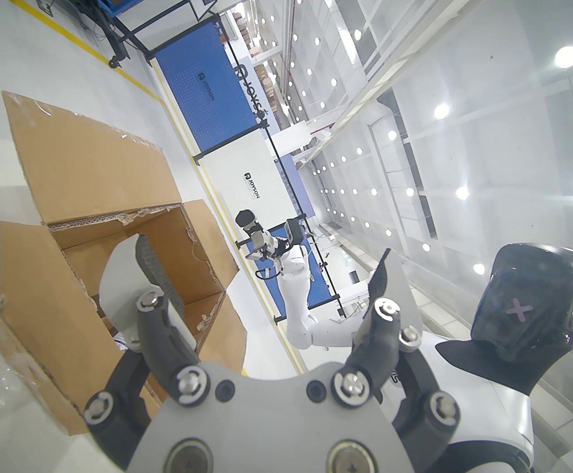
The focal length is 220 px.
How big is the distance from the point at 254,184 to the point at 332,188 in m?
4.855

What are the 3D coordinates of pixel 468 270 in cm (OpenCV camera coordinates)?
(423.4, 65.1, 446.0)

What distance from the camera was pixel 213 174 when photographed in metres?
3.159

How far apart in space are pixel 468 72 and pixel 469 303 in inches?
177.57

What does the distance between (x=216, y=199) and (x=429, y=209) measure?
4893 mm

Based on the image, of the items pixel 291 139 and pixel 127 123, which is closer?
pixel 127 123

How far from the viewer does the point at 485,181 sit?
3576 millimetres

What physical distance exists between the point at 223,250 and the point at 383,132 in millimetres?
6019

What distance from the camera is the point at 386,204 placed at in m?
6.052

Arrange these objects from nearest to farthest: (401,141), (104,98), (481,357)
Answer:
(481,357), (104,98), (401,141)

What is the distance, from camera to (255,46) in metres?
6.039

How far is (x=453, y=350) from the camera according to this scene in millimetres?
395

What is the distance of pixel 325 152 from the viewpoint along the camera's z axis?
23.489 feet

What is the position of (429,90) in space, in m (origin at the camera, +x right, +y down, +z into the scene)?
(2.999, -2.876, 3.872)

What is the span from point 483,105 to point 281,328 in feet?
16.404

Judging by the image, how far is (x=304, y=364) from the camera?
3728 mm

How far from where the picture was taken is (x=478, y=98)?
3.213 m

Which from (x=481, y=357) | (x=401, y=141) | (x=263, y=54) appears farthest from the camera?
(x=263, y=54)

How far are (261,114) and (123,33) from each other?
1.802m

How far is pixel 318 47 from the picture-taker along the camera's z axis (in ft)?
17.991

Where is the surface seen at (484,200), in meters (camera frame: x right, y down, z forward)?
(3.858, -0.726, 3.704)

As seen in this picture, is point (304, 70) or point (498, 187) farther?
point (304, 70)

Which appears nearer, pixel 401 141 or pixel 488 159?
pixel 488 159
